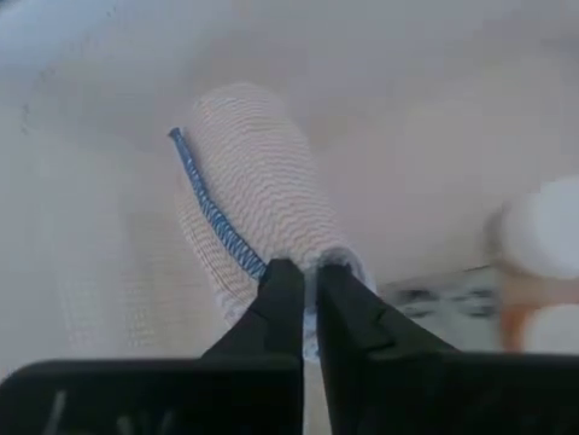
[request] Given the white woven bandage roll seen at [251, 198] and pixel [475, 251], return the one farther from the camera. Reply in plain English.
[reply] Pixel [475, 251].
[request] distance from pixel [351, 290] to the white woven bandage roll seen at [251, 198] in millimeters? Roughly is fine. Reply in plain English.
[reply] approx 47 mm
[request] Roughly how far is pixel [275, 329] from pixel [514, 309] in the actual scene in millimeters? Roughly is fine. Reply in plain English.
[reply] Around 250 mm.
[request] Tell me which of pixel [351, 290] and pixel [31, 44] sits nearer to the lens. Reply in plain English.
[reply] That would be pixel [351, 290].
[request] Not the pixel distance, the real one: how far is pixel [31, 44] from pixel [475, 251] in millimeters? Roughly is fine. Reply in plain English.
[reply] Just about 290 mm.
